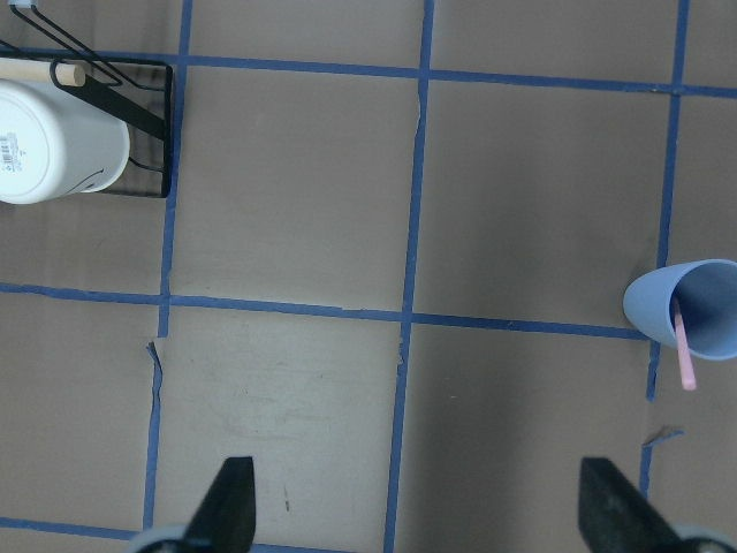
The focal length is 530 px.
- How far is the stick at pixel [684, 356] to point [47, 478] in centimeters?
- 59.7cm
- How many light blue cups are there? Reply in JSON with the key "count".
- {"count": 1}
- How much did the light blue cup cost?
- The photo can't tell me the cup's price.
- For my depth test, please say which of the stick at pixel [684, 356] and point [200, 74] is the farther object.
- point [200, 74]
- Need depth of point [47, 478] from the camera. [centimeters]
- 53.4cm
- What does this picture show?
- A grey-brown surface marked with a grid of blue tape, with a light blue cup lying on its side with a pink stick in it at the right, a white cylindrical object in a black wire rack at the upper left, and dark gripper tips at the bottom.
